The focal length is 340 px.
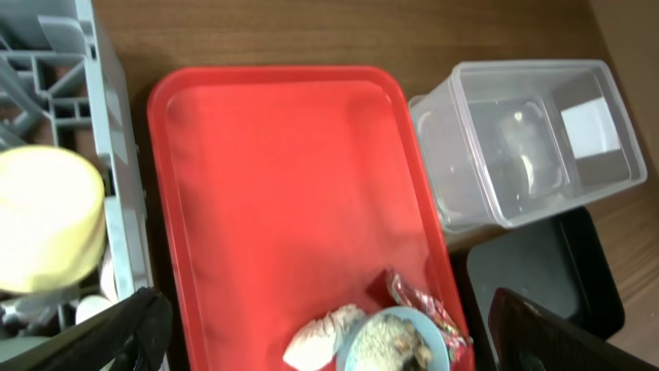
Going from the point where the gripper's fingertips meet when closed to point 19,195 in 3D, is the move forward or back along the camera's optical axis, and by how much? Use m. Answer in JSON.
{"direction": "forward", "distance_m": 0.073}

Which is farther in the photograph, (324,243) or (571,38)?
(571,38)

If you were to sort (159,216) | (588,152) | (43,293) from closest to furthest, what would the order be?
1. (43,293)
2. (159,216)
3. (588,152)

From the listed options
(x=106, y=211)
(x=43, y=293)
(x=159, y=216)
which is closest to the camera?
(x=106, y=211)

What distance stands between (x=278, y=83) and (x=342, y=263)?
0.702 ft

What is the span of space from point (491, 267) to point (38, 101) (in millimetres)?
511

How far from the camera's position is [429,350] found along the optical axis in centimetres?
34.2

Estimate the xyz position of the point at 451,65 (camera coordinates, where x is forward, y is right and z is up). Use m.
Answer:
(0.511, 0.183, 0.186)

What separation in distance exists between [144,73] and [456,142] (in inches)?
13.15

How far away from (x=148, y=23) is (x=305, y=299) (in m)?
0.325

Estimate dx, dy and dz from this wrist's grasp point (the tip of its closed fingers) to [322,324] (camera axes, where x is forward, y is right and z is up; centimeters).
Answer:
(22.3, -0.8, -9.7)

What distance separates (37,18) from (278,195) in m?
0.232

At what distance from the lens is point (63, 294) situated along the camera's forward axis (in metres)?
0.230

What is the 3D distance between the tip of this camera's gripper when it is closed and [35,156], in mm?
185

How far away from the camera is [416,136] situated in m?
0.430

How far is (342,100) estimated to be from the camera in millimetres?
412

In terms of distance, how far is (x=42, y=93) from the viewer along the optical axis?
0.843 ft

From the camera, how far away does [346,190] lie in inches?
15.32

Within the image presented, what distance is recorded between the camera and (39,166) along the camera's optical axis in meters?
0.177

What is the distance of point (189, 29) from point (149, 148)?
0.141 metres

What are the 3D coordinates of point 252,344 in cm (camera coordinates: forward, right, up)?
(31.3, -7.5, -14.9)

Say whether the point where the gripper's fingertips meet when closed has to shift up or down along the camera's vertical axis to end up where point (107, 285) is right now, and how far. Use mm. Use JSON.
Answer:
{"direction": "down", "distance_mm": 40}

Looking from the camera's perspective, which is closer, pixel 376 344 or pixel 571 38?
pixel 376 344

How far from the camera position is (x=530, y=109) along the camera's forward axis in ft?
1.829

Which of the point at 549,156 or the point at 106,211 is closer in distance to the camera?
the point at 106,211

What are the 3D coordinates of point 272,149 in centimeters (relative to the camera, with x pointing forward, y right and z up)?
(36.3, -6.5, 4.0)

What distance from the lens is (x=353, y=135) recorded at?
40.8 cm
